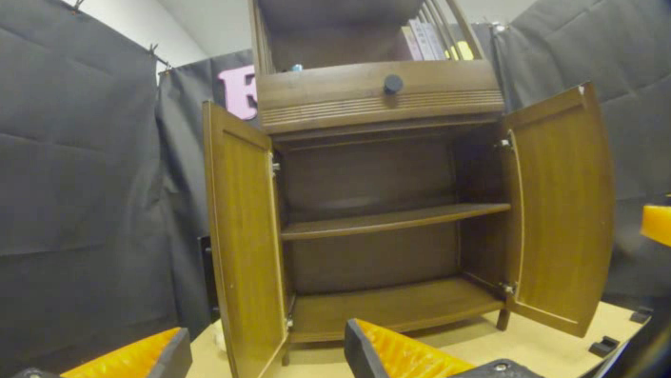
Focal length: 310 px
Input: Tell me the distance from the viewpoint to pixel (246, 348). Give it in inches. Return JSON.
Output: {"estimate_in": 16.5}
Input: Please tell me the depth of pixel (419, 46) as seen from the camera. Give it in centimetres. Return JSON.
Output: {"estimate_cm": 85.5}
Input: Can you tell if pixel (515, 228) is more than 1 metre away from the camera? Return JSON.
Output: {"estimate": false}
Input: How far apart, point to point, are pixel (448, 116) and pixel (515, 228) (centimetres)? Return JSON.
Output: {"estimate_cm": 33.6}
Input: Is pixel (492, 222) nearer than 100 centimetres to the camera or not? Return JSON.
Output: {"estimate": true}
